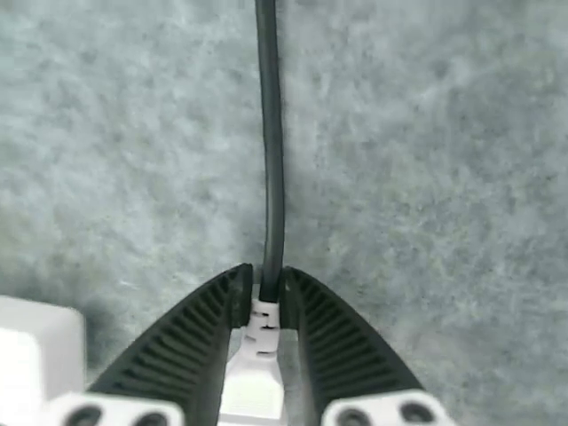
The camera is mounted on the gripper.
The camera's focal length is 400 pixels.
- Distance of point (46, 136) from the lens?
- Roughly 0.119m
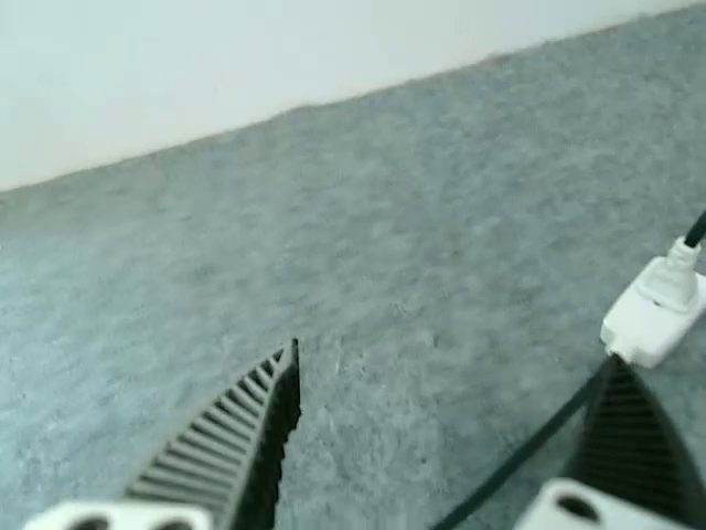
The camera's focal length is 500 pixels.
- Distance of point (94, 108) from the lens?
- Roughly 0.476m
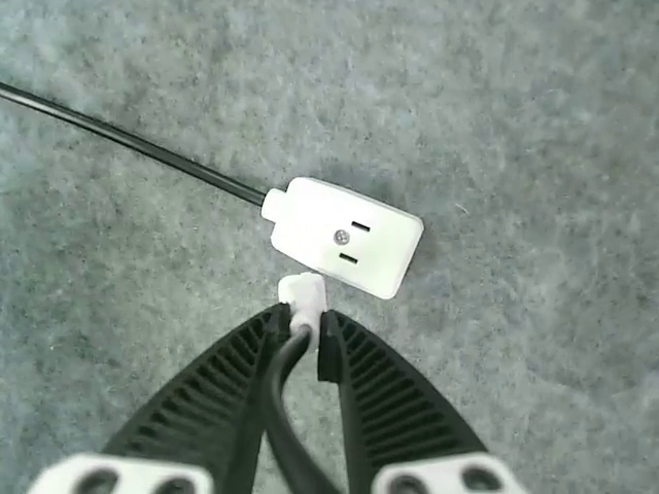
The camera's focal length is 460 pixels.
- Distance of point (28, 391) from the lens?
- Roughly 0.200m
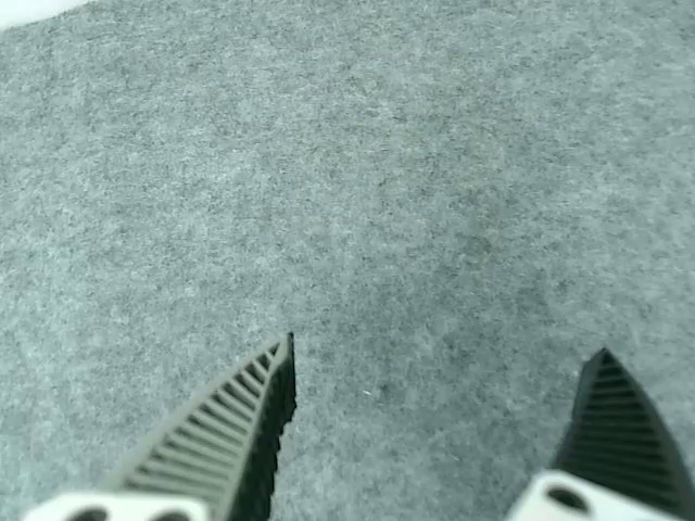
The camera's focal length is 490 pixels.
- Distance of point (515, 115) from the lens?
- Roughly 0.219m
